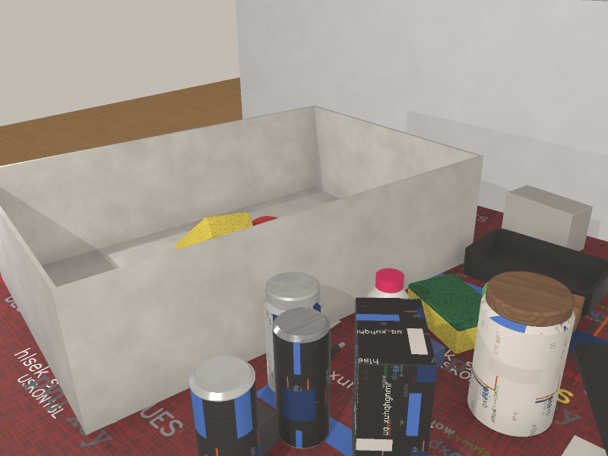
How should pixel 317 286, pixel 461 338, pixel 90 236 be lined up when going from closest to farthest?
1. pixel 317 286
2. pixel 461 338
3. pixel 90 236

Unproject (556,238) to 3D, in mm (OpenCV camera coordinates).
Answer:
(394, 16, 900)

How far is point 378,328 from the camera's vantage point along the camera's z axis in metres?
0.46

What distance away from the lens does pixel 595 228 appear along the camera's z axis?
1.08m

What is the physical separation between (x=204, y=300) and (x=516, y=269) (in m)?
0.44

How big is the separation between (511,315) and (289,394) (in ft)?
0.70

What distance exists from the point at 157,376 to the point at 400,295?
271 mm

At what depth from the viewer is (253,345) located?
682 mm

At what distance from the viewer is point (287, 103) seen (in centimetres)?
151.5

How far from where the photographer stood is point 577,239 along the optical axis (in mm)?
904

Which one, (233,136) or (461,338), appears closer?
(461,338)

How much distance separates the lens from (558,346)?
523 mm

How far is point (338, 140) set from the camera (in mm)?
1083

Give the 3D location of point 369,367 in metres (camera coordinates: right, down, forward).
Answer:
(0.048, 0.102, 0.423)

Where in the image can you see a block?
[547, 216]

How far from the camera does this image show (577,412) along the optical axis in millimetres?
602

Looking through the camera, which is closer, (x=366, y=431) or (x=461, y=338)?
(x=366, y=431)

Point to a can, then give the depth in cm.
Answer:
(302,376), 52.0 cm

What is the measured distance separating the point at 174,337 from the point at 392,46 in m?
0.88
